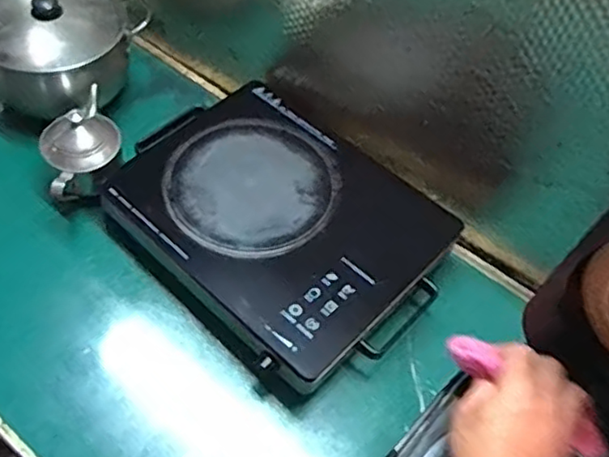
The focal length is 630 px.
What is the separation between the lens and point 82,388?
74.5cm

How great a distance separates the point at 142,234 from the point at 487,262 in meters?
0.497

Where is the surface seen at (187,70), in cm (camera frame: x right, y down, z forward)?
(-20.7, -27.8, 111.1)

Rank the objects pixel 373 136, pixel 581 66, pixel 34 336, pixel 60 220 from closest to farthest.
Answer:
pixel 581 66 → pixel 34 336 → pixel 60 220 → pixel 373 136

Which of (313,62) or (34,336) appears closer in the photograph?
(34,336)

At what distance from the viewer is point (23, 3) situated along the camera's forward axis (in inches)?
37.45

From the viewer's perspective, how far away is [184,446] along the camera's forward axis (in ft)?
2.476

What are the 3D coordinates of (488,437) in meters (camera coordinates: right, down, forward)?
(0.143, 0.162, 0.499)

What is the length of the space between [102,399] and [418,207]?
633 mm

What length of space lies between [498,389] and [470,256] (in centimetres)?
43.2

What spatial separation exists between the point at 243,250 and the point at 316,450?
0.841ft

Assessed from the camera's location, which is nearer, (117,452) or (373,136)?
(117,452)

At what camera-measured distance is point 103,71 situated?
3.016 feet

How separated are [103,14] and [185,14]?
0.177 metres

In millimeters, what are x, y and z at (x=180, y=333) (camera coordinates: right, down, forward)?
(-159, 135, 801)

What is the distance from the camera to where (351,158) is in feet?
3.614

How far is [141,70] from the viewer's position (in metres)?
1.093

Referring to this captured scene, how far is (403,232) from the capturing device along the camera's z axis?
1139 mm

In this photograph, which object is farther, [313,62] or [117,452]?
[313,62]

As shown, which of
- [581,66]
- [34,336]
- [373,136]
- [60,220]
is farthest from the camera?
[373,136]

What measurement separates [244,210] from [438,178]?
0.302 m

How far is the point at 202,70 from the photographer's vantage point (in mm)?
1084

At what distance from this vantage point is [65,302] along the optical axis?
81.3 centimetres
